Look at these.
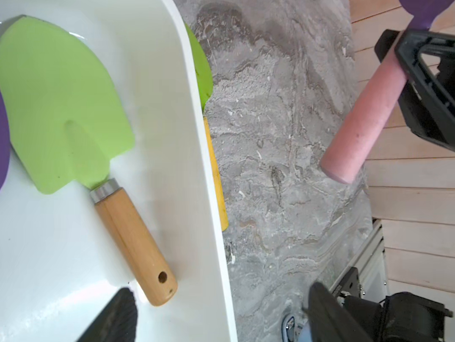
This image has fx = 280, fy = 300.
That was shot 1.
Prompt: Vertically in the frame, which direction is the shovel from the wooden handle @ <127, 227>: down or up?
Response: up

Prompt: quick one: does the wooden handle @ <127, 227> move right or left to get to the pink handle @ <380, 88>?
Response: right

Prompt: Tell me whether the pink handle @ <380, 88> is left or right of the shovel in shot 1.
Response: right

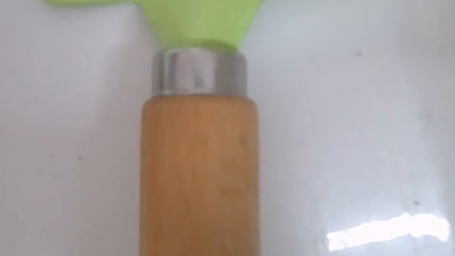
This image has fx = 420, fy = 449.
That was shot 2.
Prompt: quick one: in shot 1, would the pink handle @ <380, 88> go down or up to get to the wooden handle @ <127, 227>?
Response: down

